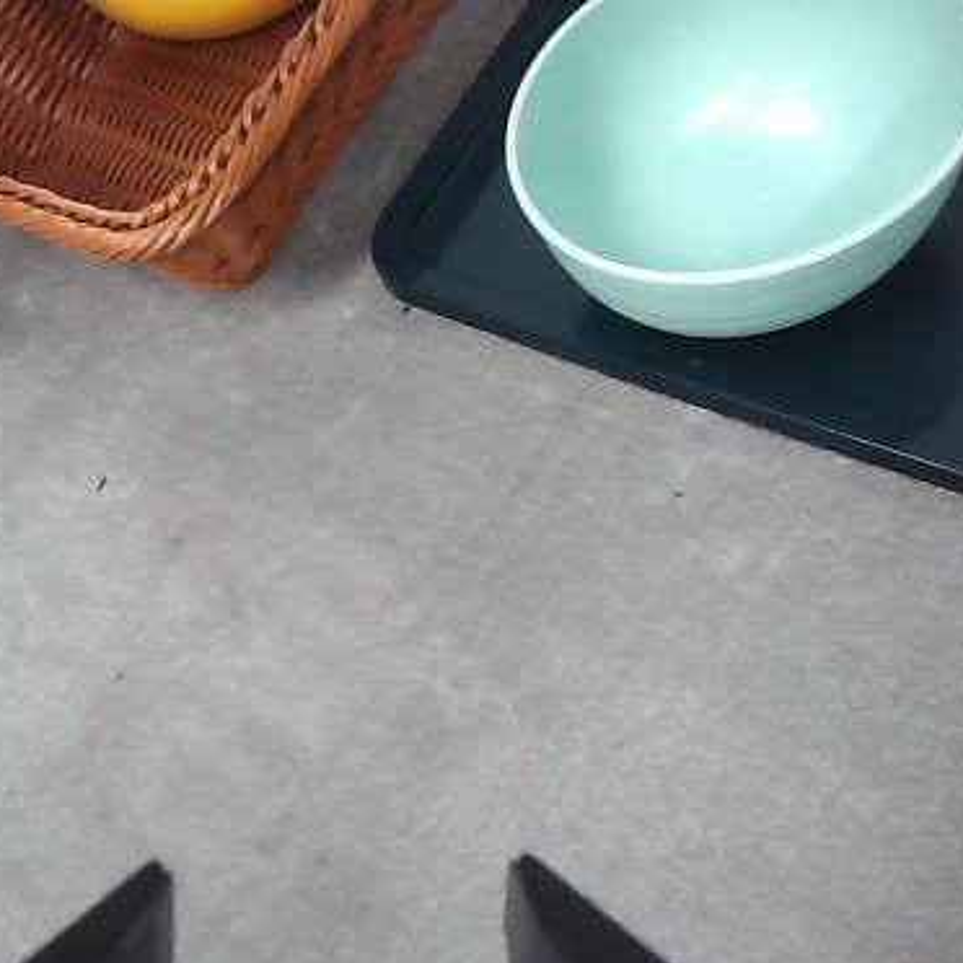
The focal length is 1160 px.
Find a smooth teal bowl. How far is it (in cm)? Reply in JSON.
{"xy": [731, 161], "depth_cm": 36.2}
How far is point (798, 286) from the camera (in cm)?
28.7
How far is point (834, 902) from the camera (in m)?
0.28
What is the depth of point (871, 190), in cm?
33.4
